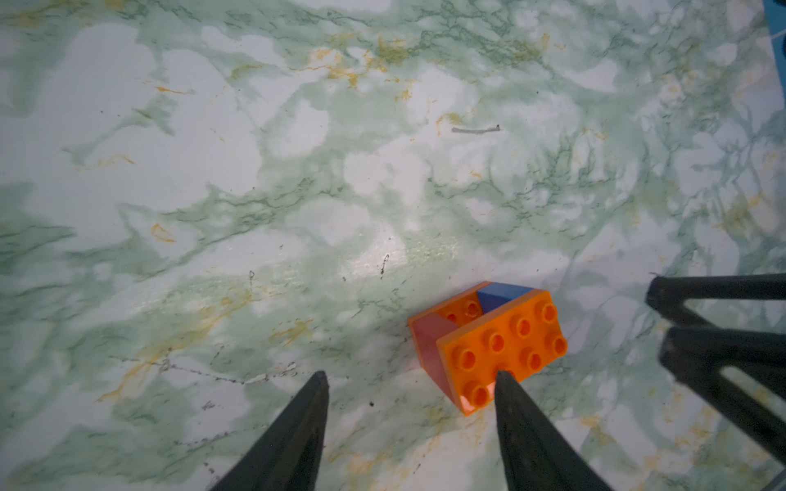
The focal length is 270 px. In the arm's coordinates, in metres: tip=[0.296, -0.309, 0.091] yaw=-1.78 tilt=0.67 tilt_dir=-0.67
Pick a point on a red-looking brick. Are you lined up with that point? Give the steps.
Red-looking brick: pixel (427, 340)
Going straight down, the gripper lands at: (364, 334)
Gap right in the picture ≈ 0.028 m
Gap up in the picture ≈ 0.001 m
Picture right, in the arm's axes = (cos(yaw), sin(yaw)) = (cos(-1.78), sin(-1.78)) = (-0.208, -0.978)
Picture up, in the arm's axes = (-sin(yaw), cos(yaw)) = (0.978, -0.208)
Move = gap right × picture right + gap up × picture up = 0.028 × (-0.208, -0.978) + 0.001 × (0.978, -0.208) = (-0.005, -0.028) m
Target = tip + move = (0.296, -0.309) + (-0.005, -0.028) = (0.291, -0.337) m
Length of the move = √((-0.005)² + (-0.028)²) = 0.028 m
Lined up (within 0.02 m)? 0.028 ≥ 0.02, so no
